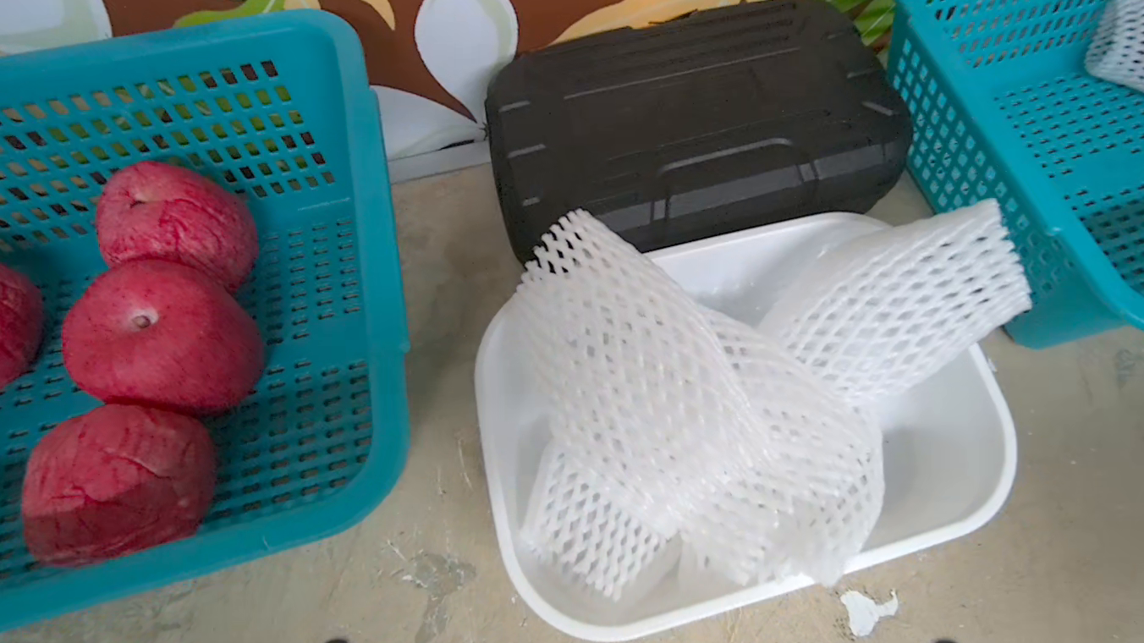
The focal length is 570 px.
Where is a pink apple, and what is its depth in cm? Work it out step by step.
Location: (161, 341)
Edge pixels: (155, 405), (174, 263)
Span in the image = √((174 − 155)² + (405 − 263)²) = 143 px
True span ≈ 6.6 cm
Distance from the camera = focal length × true span / span in the image = 570 × 6.6 / 143 = 26.3 cm
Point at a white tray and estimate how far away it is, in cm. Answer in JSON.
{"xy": [950, 429], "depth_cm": 29.4}
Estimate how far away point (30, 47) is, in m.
0.298
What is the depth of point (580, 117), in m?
0.329
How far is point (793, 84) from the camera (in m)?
0.343
